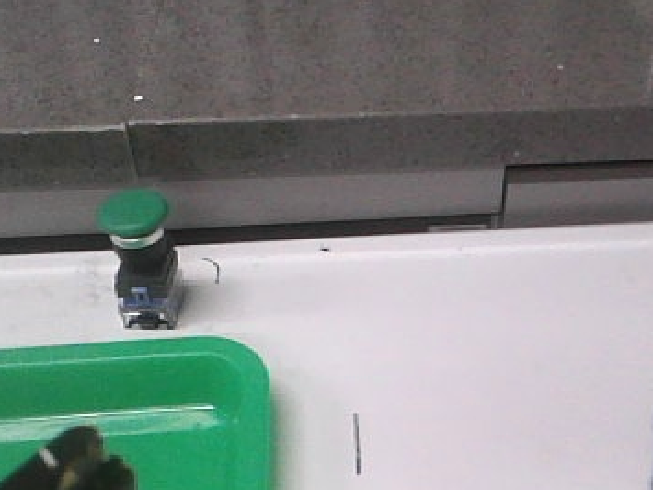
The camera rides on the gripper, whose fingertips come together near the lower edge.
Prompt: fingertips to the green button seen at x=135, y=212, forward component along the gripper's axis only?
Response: 14.4 in.

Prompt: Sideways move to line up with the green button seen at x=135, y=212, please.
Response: Left 5.2 in.

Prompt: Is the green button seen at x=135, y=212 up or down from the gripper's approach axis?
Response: Down.

